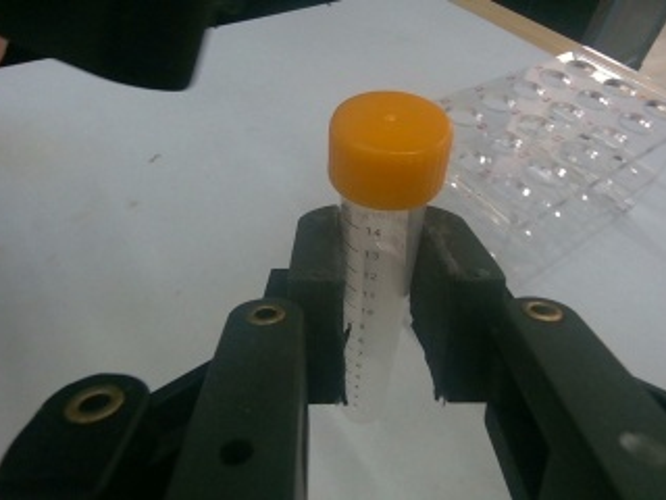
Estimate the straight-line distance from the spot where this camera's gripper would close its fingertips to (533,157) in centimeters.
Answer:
11.9

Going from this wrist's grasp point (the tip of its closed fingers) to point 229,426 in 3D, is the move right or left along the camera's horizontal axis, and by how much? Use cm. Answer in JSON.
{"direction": "left", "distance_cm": 2.4}

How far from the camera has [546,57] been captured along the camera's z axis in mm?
416

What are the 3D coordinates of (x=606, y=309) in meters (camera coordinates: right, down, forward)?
(0.140, 0.030, 0.226)

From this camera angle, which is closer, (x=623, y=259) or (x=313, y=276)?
(x=313, y=276)

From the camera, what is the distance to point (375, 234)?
0.082 m

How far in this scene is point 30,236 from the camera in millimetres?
233

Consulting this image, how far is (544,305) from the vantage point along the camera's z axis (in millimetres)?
76

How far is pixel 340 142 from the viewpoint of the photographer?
0.070 meters

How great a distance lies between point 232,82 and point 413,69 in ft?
0.493

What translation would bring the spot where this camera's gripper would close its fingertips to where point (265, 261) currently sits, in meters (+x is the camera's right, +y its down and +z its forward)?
(-0.046, -0.003, 0.120)

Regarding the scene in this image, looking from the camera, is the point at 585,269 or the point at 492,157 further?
the point at 585,269

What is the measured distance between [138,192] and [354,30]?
0.268 m

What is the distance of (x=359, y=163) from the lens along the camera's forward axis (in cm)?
6.9

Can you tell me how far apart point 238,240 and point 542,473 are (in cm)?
19.6

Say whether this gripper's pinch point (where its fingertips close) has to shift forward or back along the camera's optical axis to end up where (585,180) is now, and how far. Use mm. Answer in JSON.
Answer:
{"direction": "forward", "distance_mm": 71}

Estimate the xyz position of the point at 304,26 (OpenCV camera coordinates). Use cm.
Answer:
(-2.6, -20.6, 41.5)

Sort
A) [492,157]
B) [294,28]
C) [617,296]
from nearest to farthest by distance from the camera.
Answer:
[492,157], [617,296], [294,28]

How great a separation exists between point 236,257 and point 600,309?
0.616ft

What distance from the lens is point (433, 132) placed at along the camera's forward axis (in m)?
0.070

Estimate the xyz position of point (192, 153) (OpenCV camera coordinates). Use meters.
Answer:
(-0.087, -0.060, 0.284)

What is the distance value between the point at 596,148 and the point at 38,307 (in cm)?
26.1

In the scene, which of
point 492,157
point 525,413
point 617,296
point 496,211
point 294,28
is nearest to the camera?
point 525,413

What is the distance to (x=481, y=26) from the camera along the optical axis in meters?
0.451

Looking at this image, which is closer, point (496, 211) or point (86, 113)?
point (496, 211)

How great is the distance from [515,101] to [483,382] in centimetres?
17.9

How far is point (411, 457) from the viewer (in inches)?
6.82
